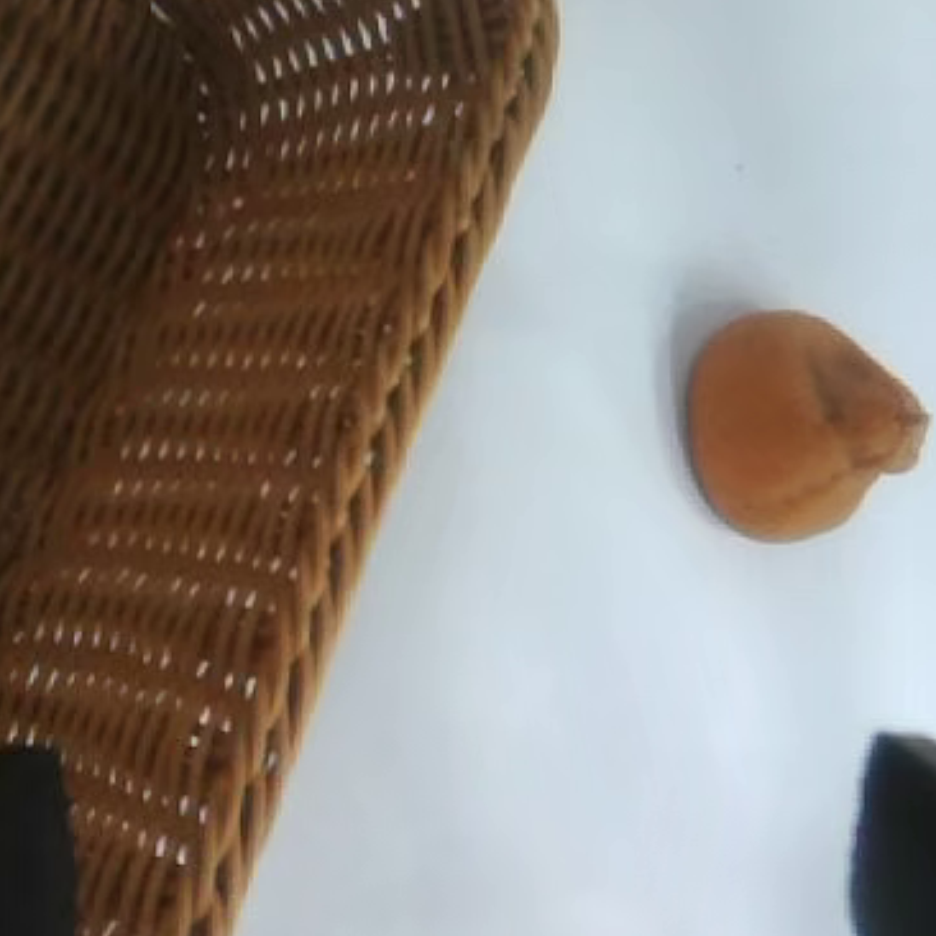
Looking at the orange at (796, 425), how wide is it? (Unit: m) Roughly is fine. Somewhere near 0.07 metres.
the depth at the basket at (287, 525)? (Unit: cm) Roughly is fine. 24 centimetres from the camera.
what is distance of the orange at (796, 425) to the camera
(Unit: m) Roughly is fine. Roughly 0.45 metres from the viewpoint.
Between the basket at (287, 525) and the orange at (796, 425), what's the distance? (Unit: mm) Straight line: 251 millimetres.
